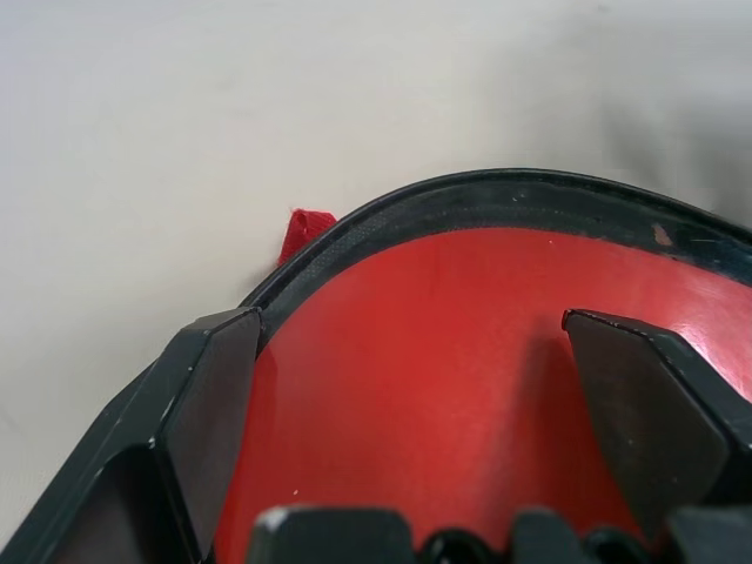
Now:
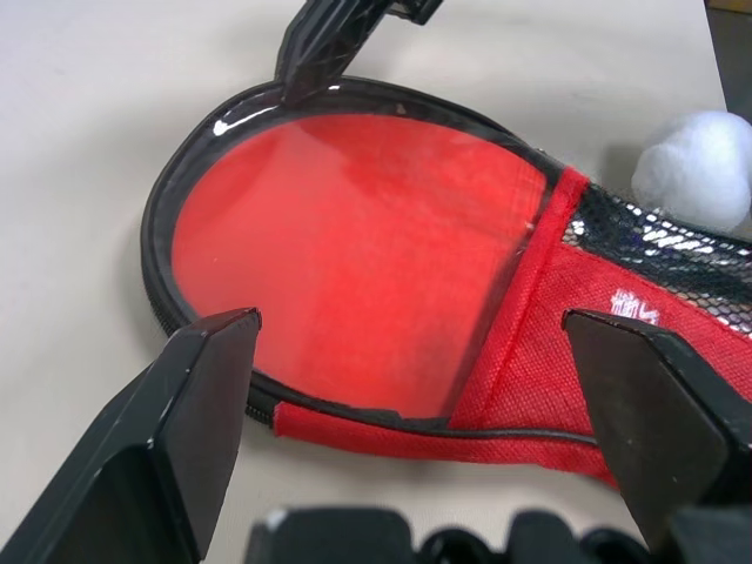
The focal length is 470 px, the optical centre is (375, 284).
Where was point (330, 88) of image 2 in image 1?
moved
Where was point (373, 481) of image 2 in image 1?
out of view
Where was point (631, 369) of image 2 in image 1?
on the gripper
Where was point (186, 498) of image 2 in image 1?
on the gripper
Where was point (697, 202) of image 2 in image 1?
out of view
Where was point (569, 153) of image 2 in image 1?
hidden
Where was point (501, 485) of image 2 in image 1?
out of view
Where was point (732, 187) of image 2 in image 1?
out of view
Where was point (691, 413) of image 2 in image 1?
on the gripper
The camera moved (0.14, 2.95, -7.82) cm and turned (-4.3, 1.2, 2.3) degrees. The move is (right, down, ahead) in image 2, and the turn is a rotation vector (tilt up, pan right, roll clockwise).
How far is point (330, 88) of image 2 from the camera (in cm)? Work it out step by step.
Match in image 1: it moved, so can't triangulate
Depth by eye ≈ 21.8 cm
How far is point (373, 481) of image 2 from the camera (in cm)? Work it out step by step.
Match in image 1: out of view, so can't triangulate
Depth by eye ≈ 13.5 cm
